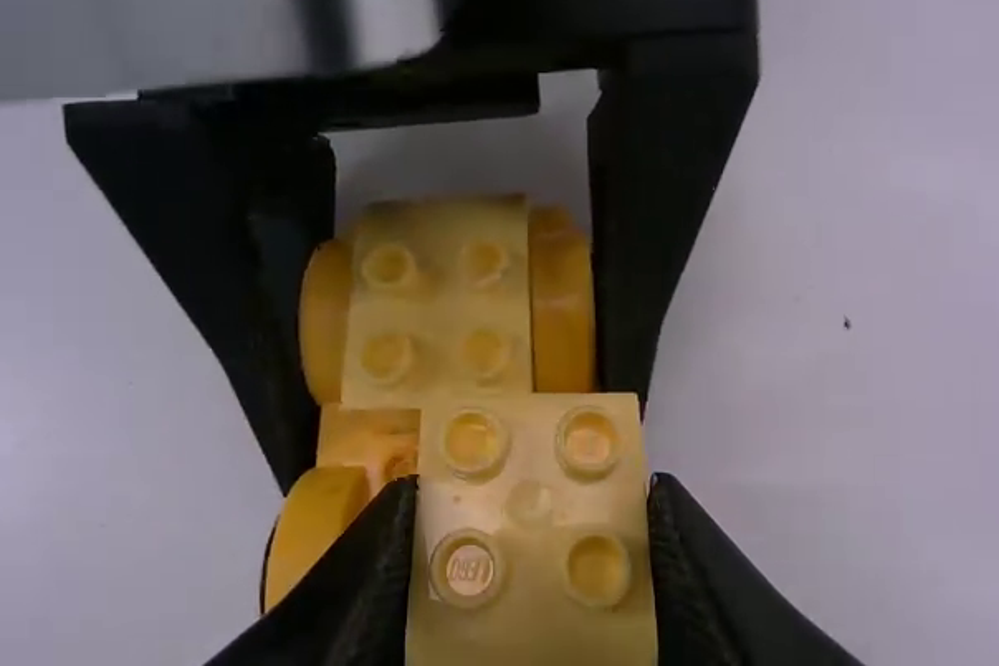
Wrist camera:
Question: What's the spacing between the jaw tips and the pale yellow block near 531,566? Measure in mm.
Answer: 9 millimetres

